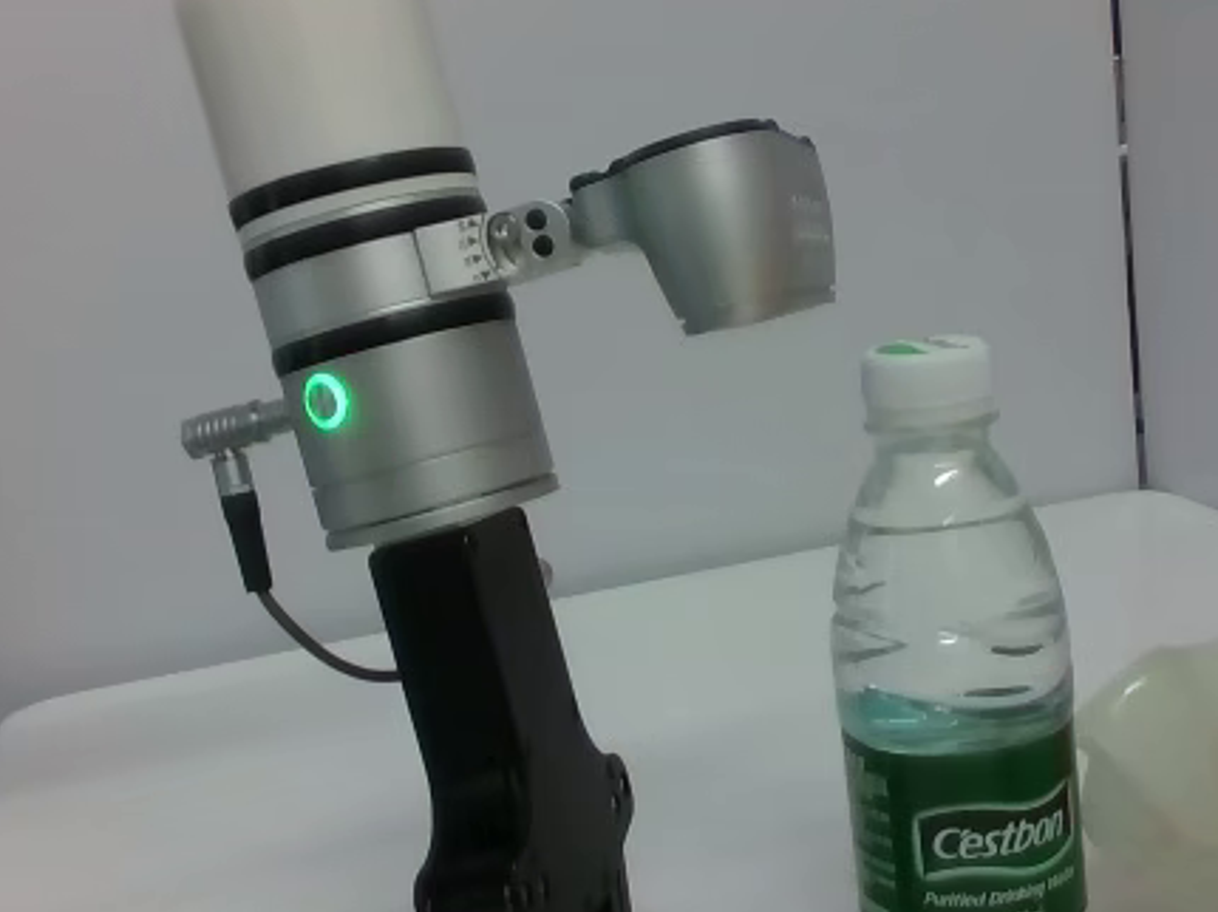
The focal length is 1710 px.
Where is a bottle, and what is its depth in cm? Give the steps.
Location: (950, 610)
Opposite edges: (840, 702), (1071, 680)
Span in the image = √((1071 - 840)² + (702 - 680)²) = 232 px
Physical span ≈ 5.8 cm
Depth = focal length · physical span / span in the image = 1710 · 5.8 / 232 = 42.8 cm
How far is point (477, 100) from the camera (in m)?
0.829
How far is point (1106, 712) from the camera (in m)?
0.514
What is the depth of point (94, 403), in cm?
81.7
